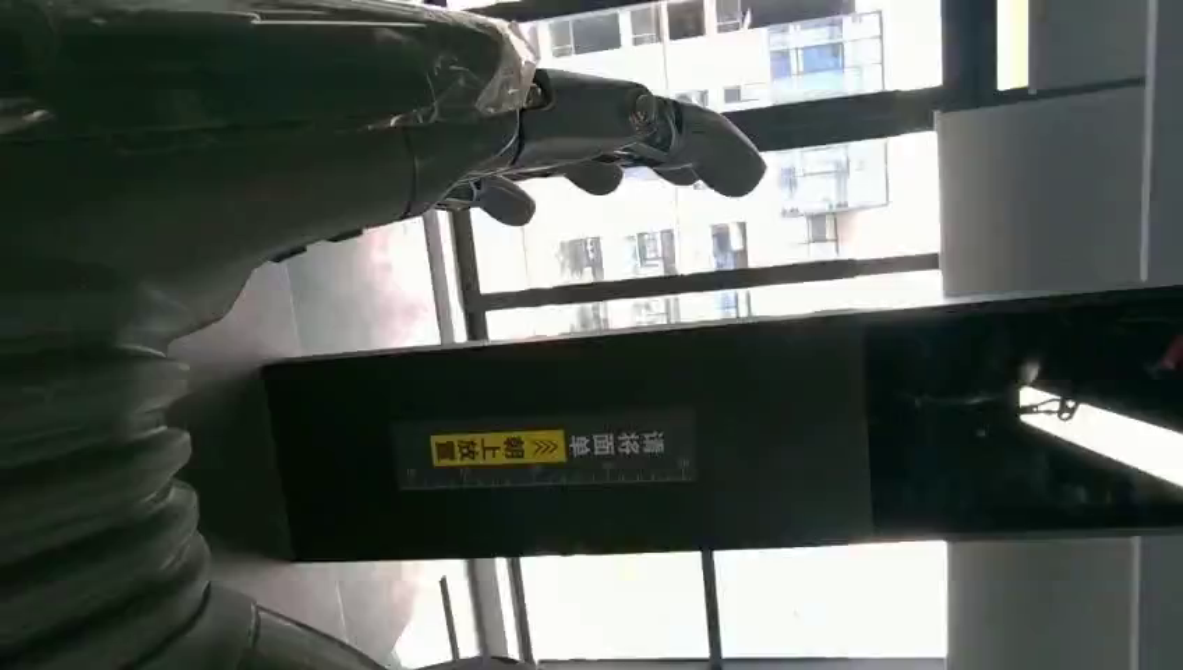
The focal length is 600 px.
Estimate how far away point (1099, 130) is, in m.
1.729
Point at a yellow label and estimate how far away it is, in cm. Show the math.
Pixel: (515, 447)
Opposite edges: (432, 452), (564, 445)
Apparent span = √((564 - 432)² + (452 - 445)²) = 132 px
True span ≈ 9.0 cm
Distance from the camera = focal length × true span / apparent span = 600 × 9.0 / 132 = 40.9 cm
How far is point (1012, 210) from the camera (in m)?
1.820
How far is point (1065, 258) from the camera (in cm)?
179.2
